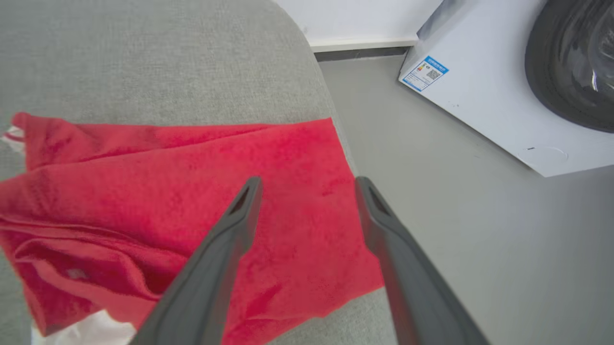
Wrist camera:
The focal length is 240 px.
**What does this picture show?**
A robot gripper is held above a red cloth on a grey surface, with part of a white machine with a round dark door nearby.

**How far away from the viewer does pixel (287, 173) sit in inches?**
6.9 in

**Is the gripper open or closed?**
The gripper is open.

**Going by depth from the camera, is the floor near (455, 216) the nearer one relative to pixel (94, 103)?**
no

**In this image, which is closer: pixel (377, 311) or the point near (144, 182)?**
the point near (144, 182)

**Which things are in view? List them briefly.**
Red cloth, white cloth, grey surface, floor, white machine, gripper fingers

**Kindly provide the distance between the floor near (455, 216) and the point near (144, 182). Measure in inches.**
27.4 in

